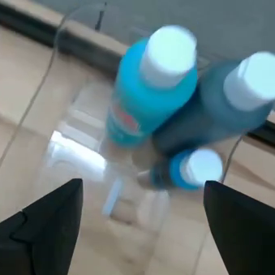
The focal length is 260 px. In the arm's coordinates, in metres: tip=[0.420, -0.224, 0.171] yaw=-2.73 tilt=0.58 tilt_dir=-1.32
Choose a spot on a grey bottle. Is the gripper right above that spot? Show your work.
Grey bottle: pixel (234, 104)
Going straight down, the gripper lands at: (112, 197)
Offset right in the image ≈ 0.062 m
Offset up in the image ≈ 0.053 m
Image right, in the arm's axes = (cos(yaw), sin(yaw)) = (cos(-2.73), sin(-2.73)) = (-0.916, -0.400)
Image up, in the arm's axes = (-sin(yaw), cos(yaw)) = (0.400, -0.916)
Move = offset right × image right + offset up × image up = 0.062 × (-0.916, -0.400) + 0.053 × (0.400, -0.916) = (-0.036, -0.073) m
Goal = tip + move = (0.420, -0.224) + (-0.036, -0.073) = (0.384, -0.297) m
Distance to move = √((-0.036)² + (-0.073)²) = 0.081 m
Lined up (within 0.02 m)? 0.081 ≥ 0.02, so no
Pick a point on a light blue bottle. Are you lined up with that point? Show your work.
Light blue bottle: pixel (145, 91)
Going straight down, the gripper lands at: (112, 197)
Offset right in the image ≈ 0.009 m
Offset up in the image ≈ 0.060 m
Image right, in the arm's axes = (cos(yaw), sin(yaw)) = (cos(-2.73), sin(-2.73)) = (-0.916, -0.400)
Image up, in the arm's axes = (-sin(yaw), cos(yaw)) = (0.400, -0.916)
Move = offset right × image right + offset up × image up = 0.009 × (-0.916, -0.400) + 0.060 × (0.400, -0.916) = (0.016, -0.059) m
Goal = tip + move = (0.420, -0.224) + (0.016, -0.059) = (0.436, -0.283) m
Distance to move = √(0.016² + (-0.059)²) = 0.061 m
Lined up (within 0.02 m)? 0.061 ≥ 0.02, so no
